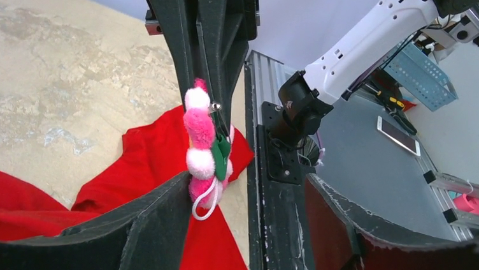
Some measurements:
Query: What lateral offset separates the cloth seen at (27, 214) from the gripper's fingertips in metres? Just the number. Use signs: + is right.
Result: -0.192
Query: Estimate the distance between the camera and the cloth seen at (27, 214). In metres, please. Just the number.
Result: 0.231
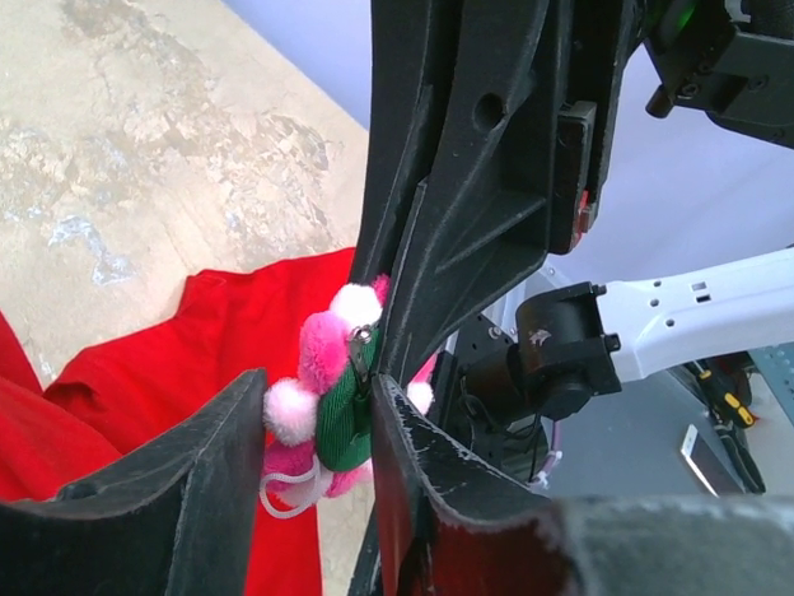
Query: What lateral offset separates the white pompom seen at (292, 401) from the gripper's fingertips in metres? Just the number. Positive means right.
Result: -0.006
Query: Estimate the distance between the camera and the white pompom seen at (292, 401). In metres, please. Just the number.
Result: 0.137
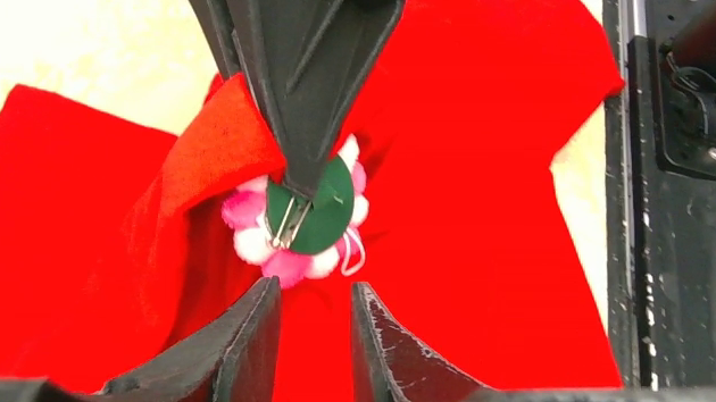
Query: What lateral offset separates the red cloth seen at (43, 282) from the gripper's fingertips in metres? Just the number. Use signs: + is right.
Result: -0.148
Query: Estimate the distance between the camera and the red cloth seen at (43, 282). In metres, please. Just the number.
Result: 0.256
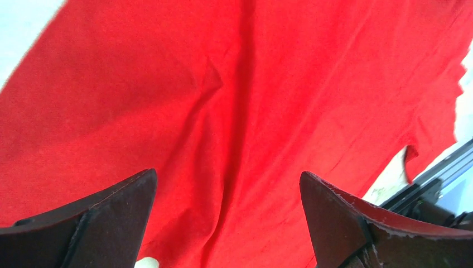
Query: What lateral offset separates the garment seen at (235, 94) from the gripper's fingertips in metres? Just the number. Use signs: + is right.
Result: +0.003
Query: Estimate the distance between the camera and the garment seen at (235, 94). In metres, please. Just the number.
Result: 0.227
